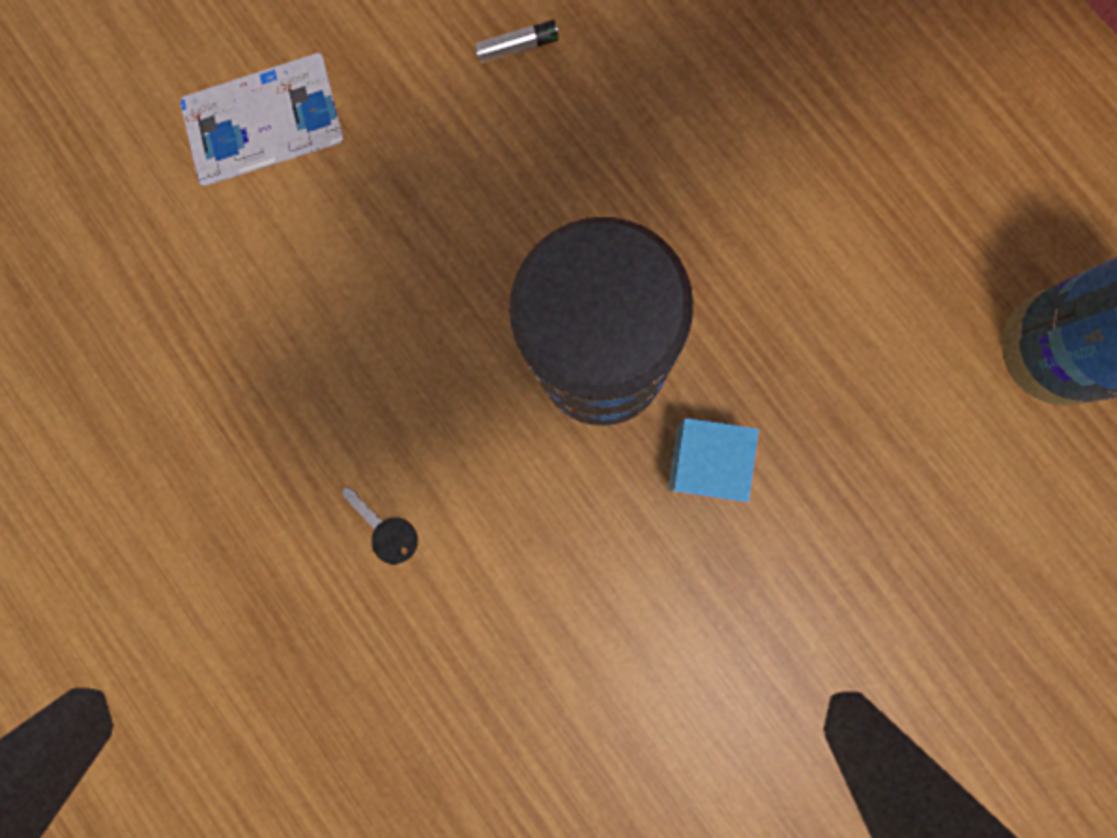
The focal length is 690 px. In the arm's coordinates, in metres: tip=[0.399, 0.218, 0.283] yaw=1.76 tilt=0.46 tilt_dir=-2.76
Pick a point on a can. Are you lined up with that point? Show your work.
Can: at (601, 317)
Where the gripper would land: (566, 551)
Offset right in the picture ~ 0.019 m
Offset up in the picture ~ 0.093 m
Picture right, in the arm's axes = (cos(yaw), sin(yaw)) = (cos(1.76), sin(1.76)) = (-0.188, 0.982)
Picture up, in the arm's axes = (-sin(yaw), cos(yaw)) = (-0.982, -0.188)
Move = offset right * picture right + offset up * picture up = 0.019 * (-0.188, 0.982) + 0.093 * (-0.982, -0.188) = (-0.095, 0.001) m
Target = tip + move = (0.399, 0.218) + (-0.095, 0.001) = (0.304, 0.219) m
Length of the move = sqrt((-0.095)**2 + 0.001**2) = 0.095 m
Lined up (within 0.02 m)? 0.095 >= 0.02, so no
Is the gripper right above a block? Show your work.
Block: at (713, 461)
Where the gripper would land: (566, 551)
Offset right in the picture ~ 0.071 m
Offset up in the picture ~ 0.045 m
Picture right, in the arm's axes = (cos(yaw), sin(yaw)) = (cos(1.76), sin(1.76)) = (-0.188, 0.982)
Picture up, in the arm's axes = (-sin(yaw), cos(yaw)) = (-0.982, -0.188)
Move = offset right * picture right + offset up * picture up = 0.071 * (-0.188, 0.982) + 0.045 * (-0.982, -0.188) = (-0.058, 0.061) m
Target = tip + move = (0.399, 0.218) + (-0.058, 0.061) = (0.341, 0.279) m
Length of the move = sqrt((-0.058)**2 + 0.061**2) = 0.084 m
Lined up (within 0.02 m)? 0.084 >= 0.02, so no
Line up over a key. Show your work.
Key: at (386, 532)
Where the gripper would land: (566, 551)
Offset right in the picture ~ -0.096 m
Offset up in the picture ~ 0.009 m
Picture right, in the arm's axes = (cos(yaw), sin(yaw)) = (cos(1.76), sin(1.76)) = (-0.188, 0.982)
Picture up, in the arm's axes = (-sin(yaw), cos(yaw)) = (-0.982, -0.188)
Move = offset right * picture right + offset up * picture up = -0.096 * (-0.188, 0.982) + 0.009 * (-0.982, -0.188) = (0.009, -0.096) m
Target = tip + move = (0.399, 0.218) + (0.009, -0.096) = (0.408, 0.122) m
Length of the move = sqrt(0.009**2 + (-0.096)**2) = 0.096 m
Lined up before moving (within 0.02 m)? 0.096 >= 0.02, so no
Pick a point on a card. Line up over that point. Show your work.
Card: at (261, 120)
Where the gripper would land: (566, 551)
Offset right in the picture ~ -0.173 m
Offset up in the picture ~ 0.238 m
Picture right, in the arm's axes = (cos(yaw), sin(yaw)) = (cos(1.76), sin(1.76)) = (-0.188, 0.982)
Picture up, in the arm's axes = (-sin(yaw), cos(yaw)) = (-0.982, -0.188)
Move = offset right * picture right + offset up * picture up = -0.173 * (-0.188, 0.982) + 0.238 * (-0.982, -0.188) = (-0.201, -0.215) m
Target = tip + move = (0.399, 0.218) + (-0.201, -0.215) = (0.198, 0.003) m
Length of the move = sqrt((-0.201)**2 + (-0.215)**2) = 0.294 m
Lined up before moving (within 0.02 m)? 0.294 >= 0.02, so no
